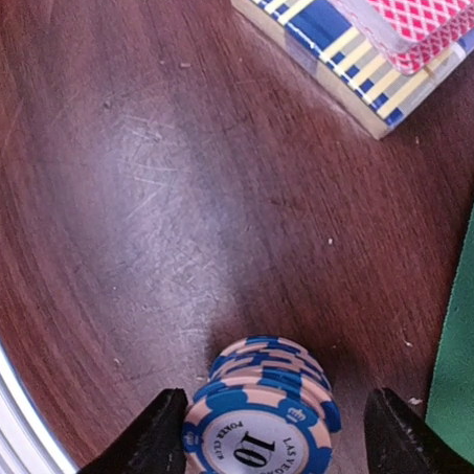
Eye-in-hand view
The striped card box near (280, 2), left or right of the fingertips, and how much? Roughly is fine.
Answer:
1 mm to the right
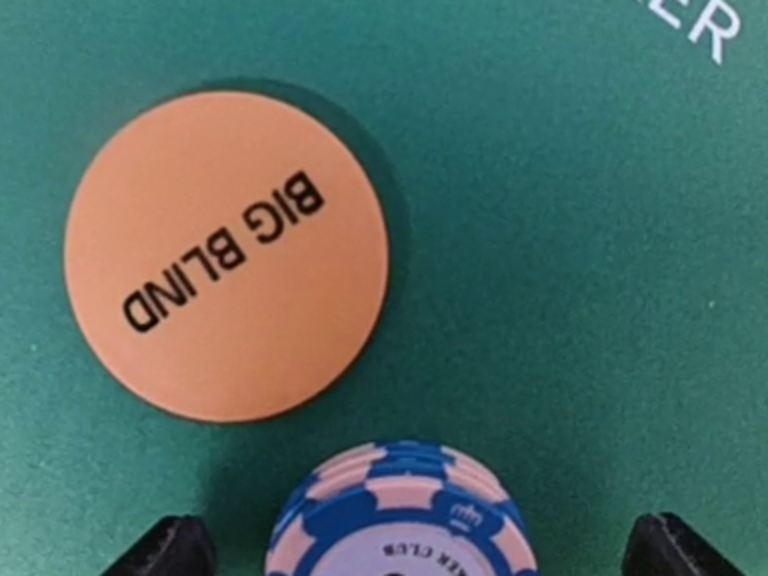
The orange BIG BLIND button, left or right of the fingertips, and how much? Roughly is fine.
Answer:
28 mm to the left
